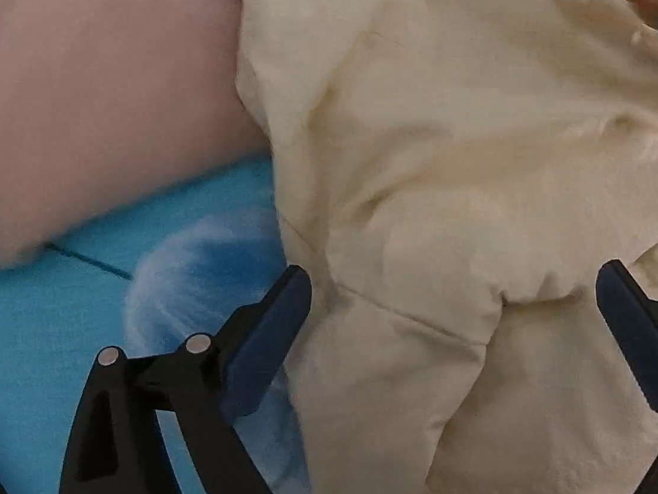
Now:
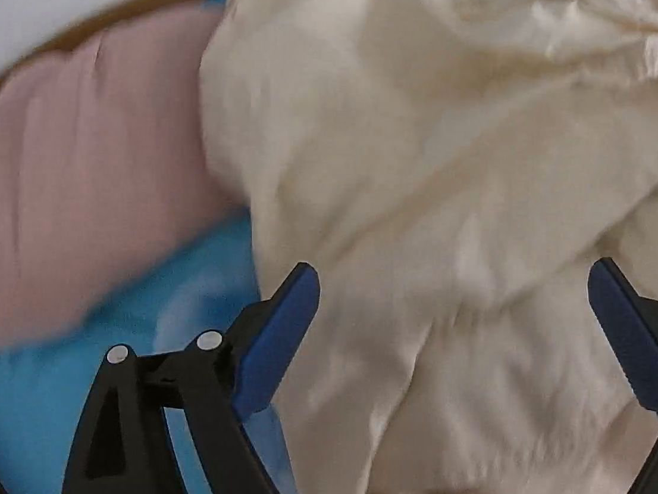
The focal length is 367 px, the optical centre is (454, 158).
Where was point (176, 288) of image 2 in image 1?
[168, 230]
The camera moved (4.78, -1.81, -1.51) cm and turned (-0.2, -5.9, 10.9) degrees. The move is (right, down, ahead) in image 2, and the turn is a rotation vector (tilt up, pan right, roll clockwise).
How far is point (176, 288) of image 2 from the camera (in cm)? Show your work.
Same point in image 1: (168, 230)
Lens distortion: too large to triangulate
Depth by eye ≈ 14.3 cm
